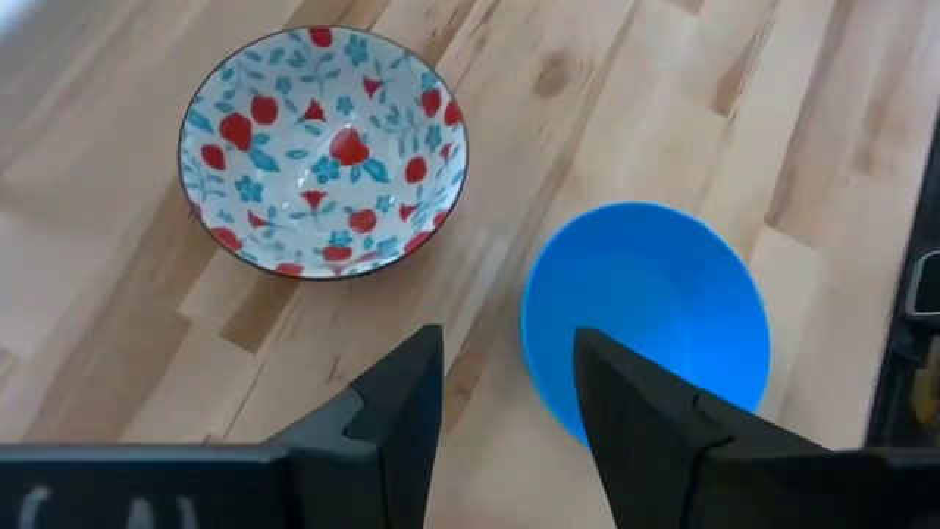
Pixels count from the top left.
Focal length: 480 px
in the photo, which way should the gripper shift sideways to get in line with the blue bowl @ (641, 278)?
right

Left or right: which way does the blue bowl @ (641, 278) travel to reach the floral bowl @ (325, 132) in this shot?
left

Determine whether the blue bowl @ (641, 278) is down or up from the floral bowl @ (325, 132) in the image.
down

